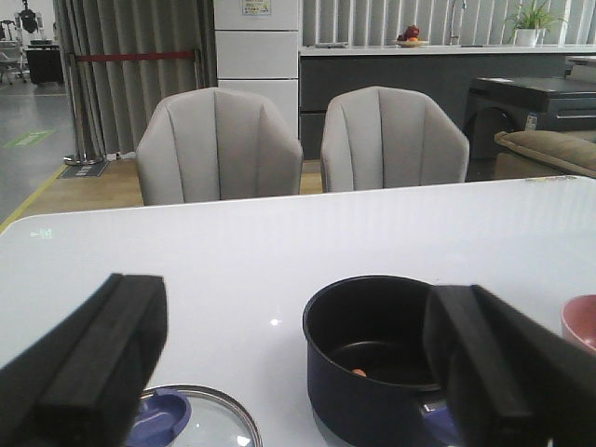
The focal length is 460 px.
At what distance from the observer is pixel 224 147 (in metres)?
1.40

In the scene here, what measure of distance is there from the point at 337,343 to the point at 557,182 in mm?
818

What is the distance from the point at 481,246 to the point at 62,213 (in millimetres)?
772

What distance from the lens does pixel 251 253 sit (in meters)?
0.74

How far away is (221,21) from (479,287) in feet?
10.45

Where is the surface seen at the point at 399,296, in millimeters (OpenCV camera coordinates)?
(108, 100, 488)

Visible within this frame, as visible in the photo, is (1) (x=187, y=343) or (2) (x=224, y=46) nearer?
(1) (x=187, y=343)

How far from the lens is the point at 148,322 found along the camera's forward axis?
0.08 meters

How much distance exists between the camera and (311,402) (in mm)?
447

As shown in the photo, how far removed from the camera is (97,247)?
75.8cm

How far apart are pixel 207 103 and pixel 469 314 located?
4.446 ft

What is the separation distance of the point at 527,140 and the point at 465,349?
6.284 ft

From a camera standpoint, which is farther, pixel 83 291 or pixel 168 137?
pixel 168 137

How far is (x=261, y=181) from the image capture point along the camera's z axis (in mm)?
1394

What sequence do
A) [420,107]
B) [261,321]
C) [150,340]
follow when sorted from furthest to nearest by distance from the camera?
1. [420,107]
2. [261,321]
3. [150,340]

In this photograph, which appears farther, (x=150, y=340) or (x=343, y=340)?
(x=343, y=340)

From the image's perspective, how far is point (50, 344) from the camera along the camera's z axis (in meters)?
0.07

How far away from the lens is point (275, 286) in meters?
0.65

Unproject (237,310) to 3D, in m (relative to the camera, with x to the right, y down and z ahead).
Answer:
(-0.080, 0.140, 0.593)

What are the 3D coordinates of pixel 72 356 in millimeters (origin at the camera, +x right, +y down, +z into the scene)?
(-33, 22, 67)

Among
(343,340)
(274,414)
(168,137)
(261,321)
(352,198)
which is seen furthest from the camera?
(168,137)

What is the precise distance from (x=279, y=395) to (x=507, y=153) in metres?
1.73

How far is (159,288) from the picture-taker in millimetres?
88
